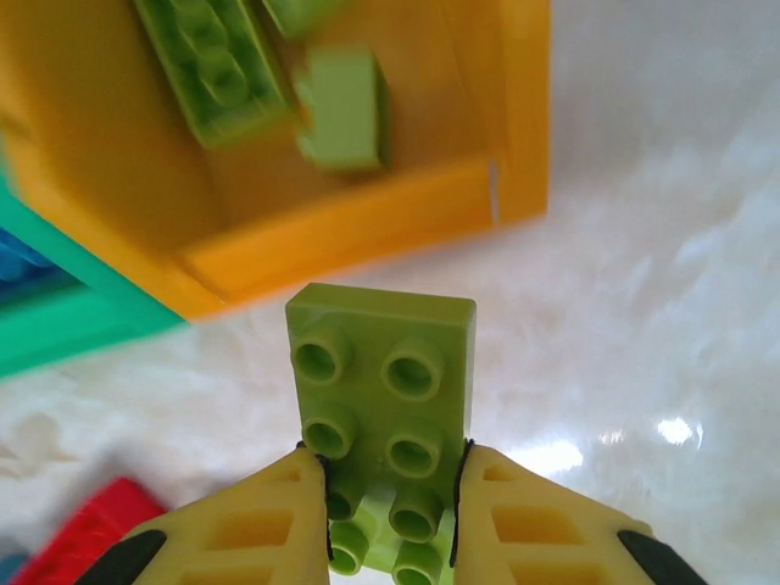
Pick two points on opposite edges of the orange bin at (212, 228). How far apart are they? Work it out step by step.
True size: about 12.6 cm
Edges: (10, 159), (547, 159)
Size in the image = 547 - 10 = 537 px
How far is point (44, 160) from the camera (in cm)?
10.7
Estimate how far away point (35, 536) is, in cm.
22.4
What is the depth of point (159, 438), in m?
0.206
